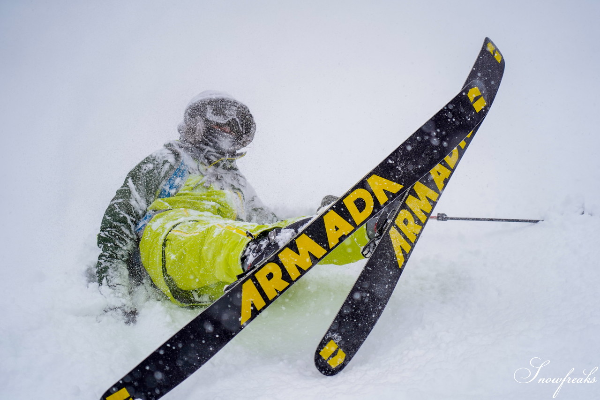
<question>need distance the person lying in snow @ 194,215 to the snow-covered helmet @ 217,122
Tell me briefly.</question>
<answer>~1.7 feet</answer>
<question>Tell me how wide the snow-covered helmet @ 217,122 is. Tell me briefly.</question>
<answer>Around 0.8 feet across.</answer>
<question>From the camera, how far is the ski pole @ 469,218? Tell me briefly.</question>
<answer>5.2 feet from the camera.</answer>
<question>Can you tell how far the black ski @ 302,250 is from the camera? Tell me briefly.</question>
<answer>Around 3.2 feet.</answer>
